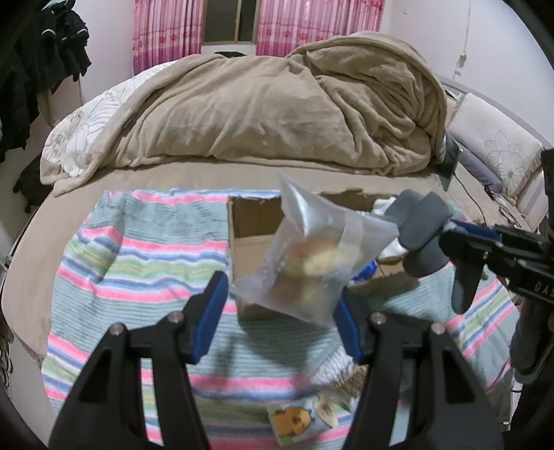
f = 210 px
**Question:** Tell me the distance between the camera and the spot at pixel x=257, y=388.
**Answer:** The camera's distance to the spot at pixel x=257, y=388 comes out to 16.2 centimetres.

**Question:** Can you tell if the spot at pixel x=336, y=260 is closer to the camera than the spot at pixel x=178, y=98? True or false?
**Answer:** true

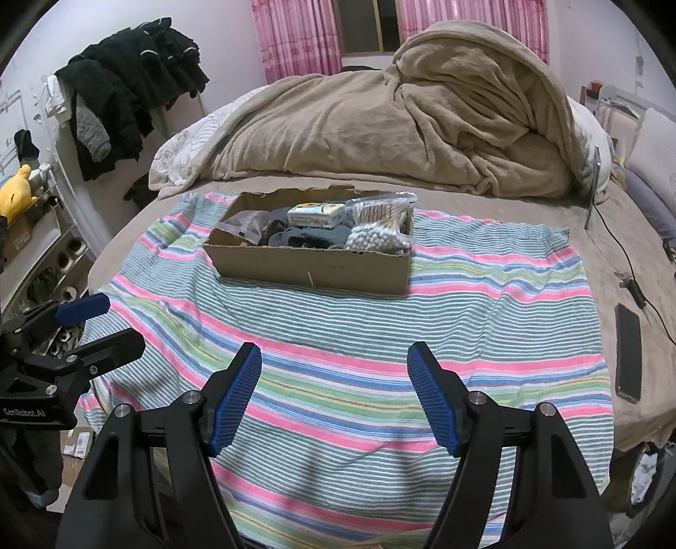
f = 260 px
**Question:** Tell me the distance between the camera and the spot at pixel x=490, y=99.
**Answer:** The camera's distance to the spot at pixel x=490, y=99 comes out to 36.1 centimetres.

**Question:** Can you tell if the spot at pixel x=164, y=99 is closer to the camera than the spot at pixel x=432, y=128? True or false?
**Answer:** false

